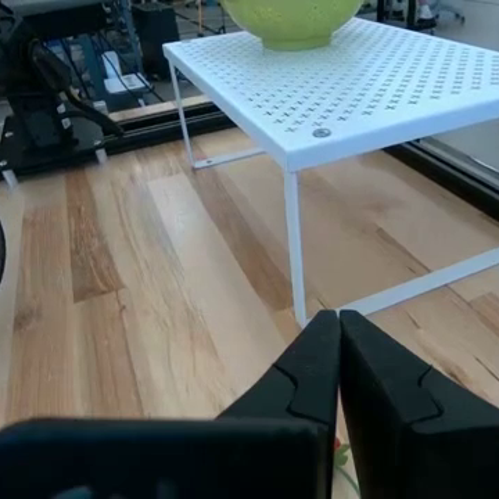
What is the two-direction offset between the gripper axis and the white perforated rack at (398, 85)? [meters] Right 0.056m / up 0.054m.
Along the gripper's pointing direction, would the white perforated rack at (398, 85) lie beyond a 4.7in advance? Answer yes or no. Yes.
